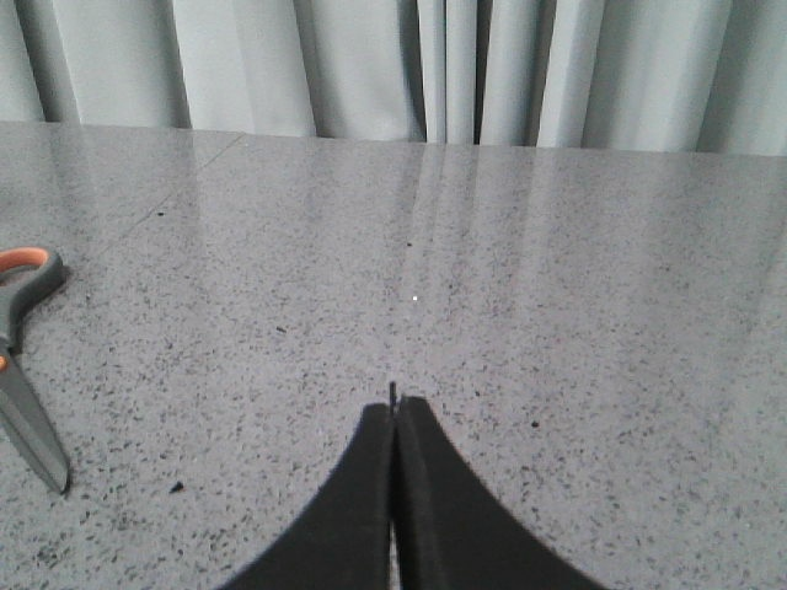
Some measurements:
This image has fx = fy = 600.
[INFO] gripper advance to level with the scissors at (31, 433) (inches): 3.5
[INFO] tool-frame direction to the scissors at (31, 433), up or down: down
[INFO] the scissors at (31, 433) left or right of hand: left
